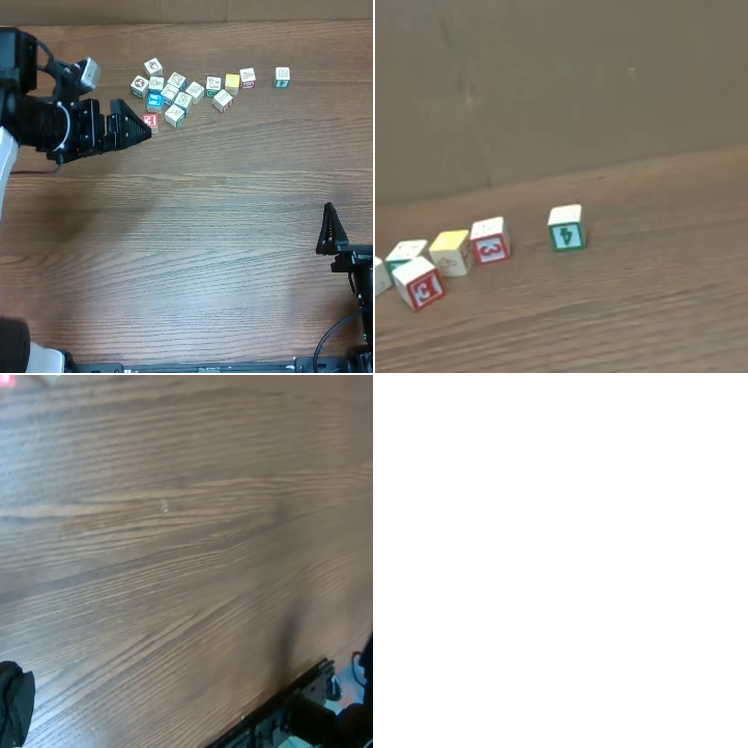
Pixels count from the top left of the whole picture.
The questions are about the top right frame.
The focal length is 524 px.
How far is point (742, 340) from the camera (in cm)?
34.3
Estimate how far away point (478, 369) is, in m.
0.37
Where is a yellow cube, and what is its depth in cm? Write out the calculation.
Position in the image: (448, 250)
Edges: (447, 232), (455, 277)
Apparent size = sqrt((455 - 447)**2 + (277 - 232)**2) = 46 px
Physical size ~ 4.1 cm
Distance from the camera = focal length * physical size / apparent size = 524 * 4.1 / 46 = 46.7 cm
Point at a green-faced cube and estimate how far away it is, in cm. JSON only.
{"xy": [567, 227], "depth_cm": 47.5}
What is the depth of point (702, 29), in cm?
56.7
